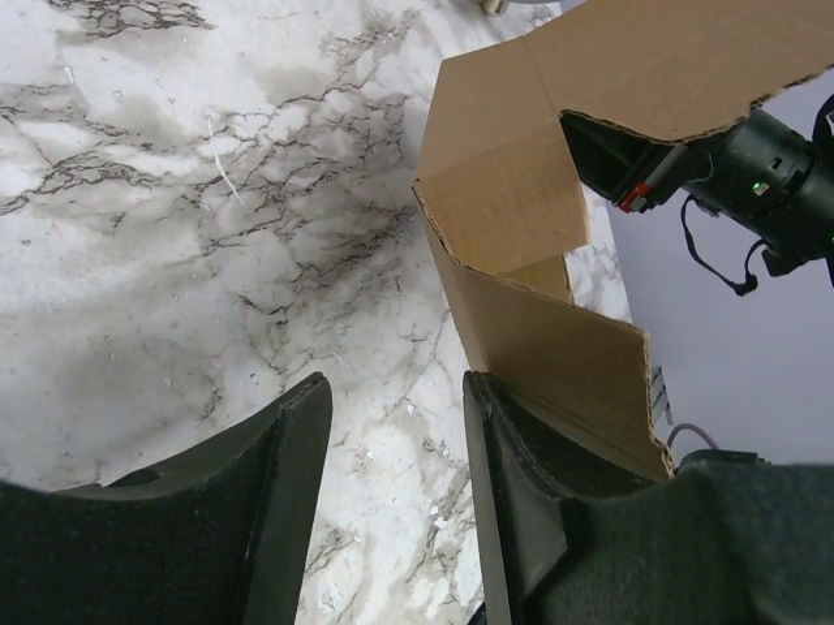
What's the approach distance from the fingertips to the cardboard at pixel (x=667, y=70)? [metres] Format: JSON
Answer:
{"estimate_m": 0.044}
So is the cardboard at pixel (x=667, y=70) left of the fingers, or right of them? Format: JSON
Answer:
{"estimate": "right"}
